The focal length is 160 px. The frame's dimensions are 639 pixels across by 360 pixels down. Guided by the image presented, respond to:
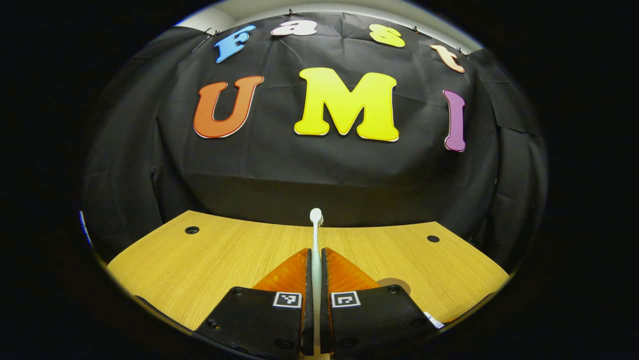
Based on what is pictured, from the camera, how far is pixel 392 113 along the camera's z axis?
1.402 ft

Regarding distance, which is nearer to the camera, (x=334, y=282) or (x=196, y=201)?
(x=334, y=282)

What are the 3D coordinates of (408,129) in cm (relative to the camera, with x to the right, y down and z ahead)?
(29.9, -20.3, 43.4)

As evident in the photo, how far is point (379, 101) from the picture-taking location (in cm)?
42.1

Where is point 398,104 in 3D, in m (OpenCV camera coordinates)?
(0.268, -0.300, 0.419)

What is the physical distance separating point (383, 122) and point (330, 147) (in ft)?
0.65

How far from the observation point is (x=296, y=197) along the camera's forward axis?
19.05 inches

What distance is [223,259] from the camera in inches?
10.75

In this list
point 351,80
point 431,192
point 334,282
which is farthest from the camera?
point 431,192

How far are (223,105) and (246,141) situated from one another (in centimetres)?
19.2

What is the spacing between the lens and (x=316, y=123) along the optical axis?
0.45 m

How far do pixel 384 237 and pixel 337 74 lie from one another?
60.9cm

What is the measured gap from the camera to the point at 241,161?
0.45 metres

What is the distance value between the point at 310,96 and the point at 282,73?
162 millimetres

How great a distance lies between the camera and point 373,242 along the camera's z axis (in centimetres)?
40.2

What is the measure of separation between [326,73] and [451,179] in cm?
64.4

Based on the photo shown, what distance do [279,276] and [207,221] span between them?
1.567 feet

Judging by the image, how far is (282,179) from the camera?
46.8cm

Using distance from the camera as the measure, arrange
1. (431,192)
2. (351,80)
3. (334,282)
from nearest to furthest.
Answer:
(334,282)
(351,80)
(431,192)

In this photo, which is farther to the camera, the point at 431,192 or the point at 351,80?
the point at 431,192

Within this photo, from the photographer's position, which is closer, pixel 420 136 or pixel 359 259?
pixel 359 259

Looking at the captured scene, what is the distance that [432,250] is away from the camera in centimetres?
33.1

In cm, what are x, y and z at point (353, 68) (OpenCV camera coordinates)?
(12.4, -45.0, 39.9)
